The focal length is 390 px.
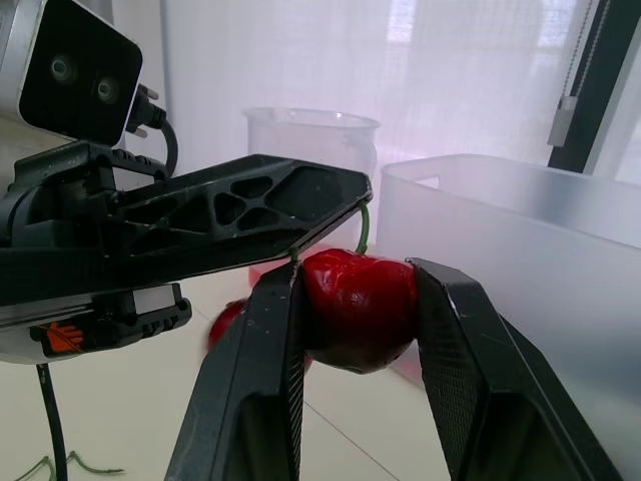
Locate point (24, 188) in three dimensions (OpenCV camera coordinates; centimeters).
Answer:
(-8.5, -1.5, 11.1)

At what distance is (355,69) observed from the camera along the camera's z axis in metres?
0.85

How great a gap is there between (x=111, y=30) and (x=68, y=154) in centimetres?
4.7

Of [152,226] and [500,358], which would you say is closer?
[500,358]

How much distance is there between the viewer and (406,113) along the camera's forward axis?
2.656 feet

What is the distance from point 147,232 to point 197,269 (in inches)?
0.67

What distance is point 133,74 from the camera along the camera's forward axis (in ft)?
0.45

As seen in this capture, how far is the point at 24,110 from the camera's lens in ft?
0.37

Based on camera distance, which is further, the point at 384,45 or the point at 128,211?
the point at 384,45

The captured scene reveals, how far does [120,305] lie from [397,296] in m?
0.08

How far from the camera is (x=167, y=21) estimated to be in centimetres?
117.1

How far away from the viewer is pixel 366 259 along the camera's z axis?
9.0 centimetres

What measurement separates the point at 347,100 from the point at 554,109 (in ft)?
1.39

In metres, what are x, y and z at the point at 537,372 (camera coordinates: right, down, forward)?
(0.034, 0.020, 0.061)

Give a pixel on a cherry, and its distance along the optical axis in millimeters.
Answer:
(360,306), 82 millimeters

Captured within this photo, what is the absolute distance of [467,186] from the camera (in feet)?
1.69

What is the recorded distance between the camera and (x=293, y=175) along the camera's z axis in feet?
0.32

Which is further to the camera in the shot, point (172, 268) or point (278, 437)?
point (172, 268)
